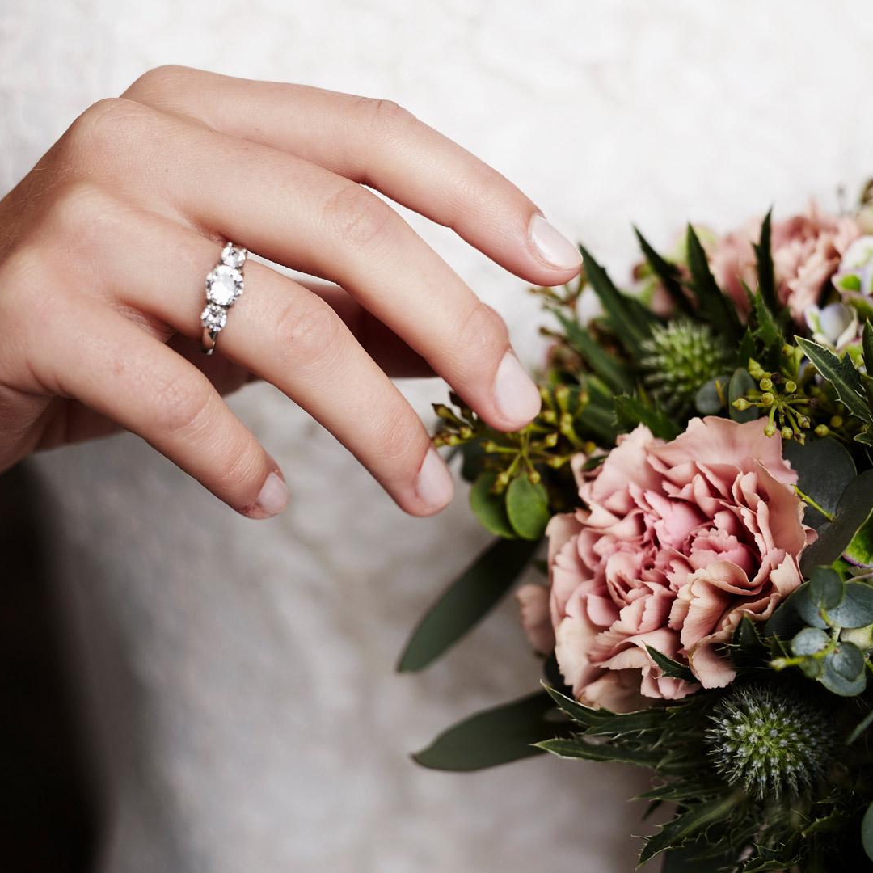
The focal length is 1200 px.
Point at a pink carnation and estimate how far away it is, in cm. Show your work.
Pixel: (667, 561)
Edges: (564, 679), (772, 436)
Apparent size = √((772 − 564)² + (679 − 436)²) = 320 px
True size ≈ 6.6 cm
Depth = focal length × true size ÷ apparent size = 1200 × 6.6 ÷ 320 = 24.8 cm
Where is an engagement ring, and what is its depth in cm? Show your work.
Pixel: (222, 293)
Edges: (205, 352), (237, 246)
Apparent size = √((237 − 205)² + (352 − 246)²) = 111 px
True size ≈ 2.3 cm
Depth = focal length × true size ÷ apparent size = 1200 × 2.3 ÷ 111 = 24.9 cm
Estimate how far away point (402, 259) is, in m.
0.260
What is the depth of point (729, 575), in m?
0.238
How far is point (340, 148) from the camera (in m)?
0.276
